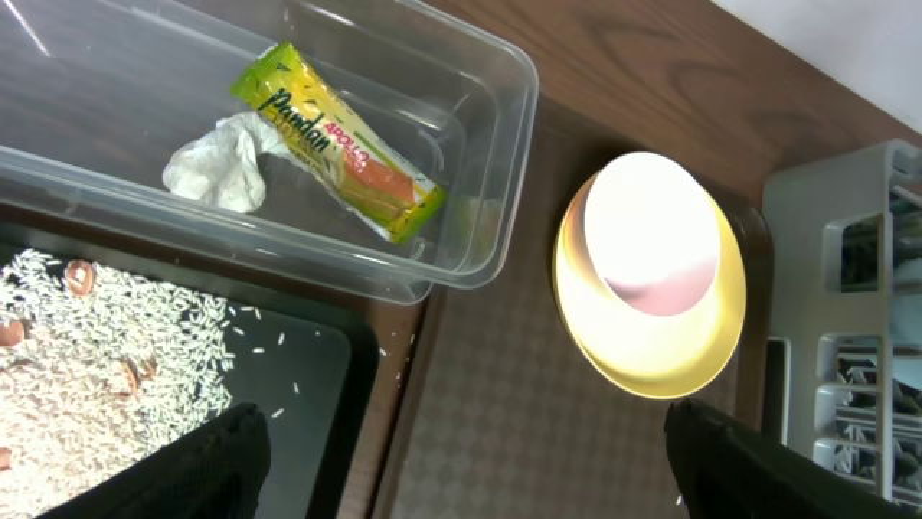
Carrying the white tissue to the green-and-yellow wrapper means a horizontal move to the right in the frame.
the white tissue is the destination; in depth from the camera, the yellow plate at (657, 353) goes closer
Vertical direction in the photo, the yellow plate at (657, 353) to the white tissue: up.
If the white tissue were picked up and set down at the yellow plate at (657, 353), it would have traveled across the image to the right.
The black tray at (324, 359) sits, compared with the yellow plate at (657, 353), to the left in the photo.
Sliding the yellow plate at (657, 353) over to the green-and-yellow wrapper would move it in the image in this vertical direction: up.
